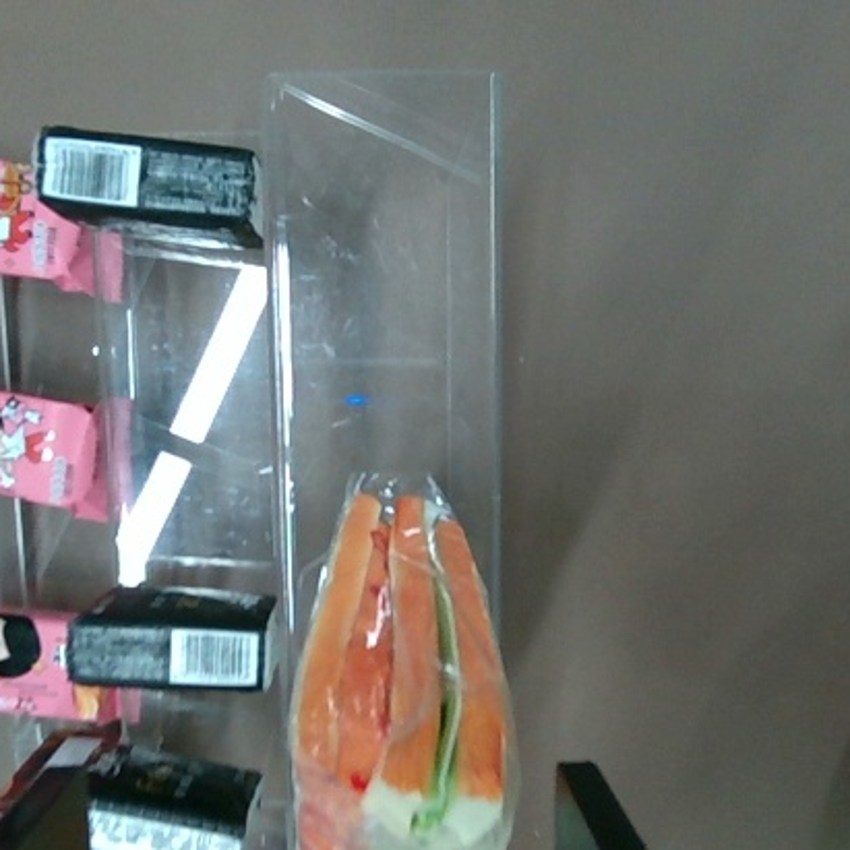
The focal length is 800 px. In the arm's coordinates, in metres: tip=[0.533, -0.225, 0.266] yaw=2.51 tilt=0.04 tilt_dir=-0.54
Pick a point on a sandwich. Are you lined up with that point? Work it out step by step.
Sandwich: pixel (404, 693)
Spot straight below the gripper: (345, 701)
Offset right in the image ≈ 0.013 m
Offset up in the image ≈ 0.002 m
Image right, in the arm's axes = (cos(yaw), sin(yaw)) = (cos(2.51), sin(2.51)) = (-0.807, 0.590)
Image up, in the arm's axes = (-sin(yaw), cos(yaw)) = (-0.590, -0.807)
Move = offset right × image right + offset up × image up = 0.013 × (-0.807, 0.590) + 0.002 × (-0.590, -0.807) = (-0.012, 0.006) m
New position = tip + move = (0.533, -0.225) + (-0.012, 0.006) = (0.521, -0.219) m
Distance to move = √((-0.012)² + 0.006²) = 0.013 m
Lined up (within 0.02 m)? 0.013 < 0.02, so yes
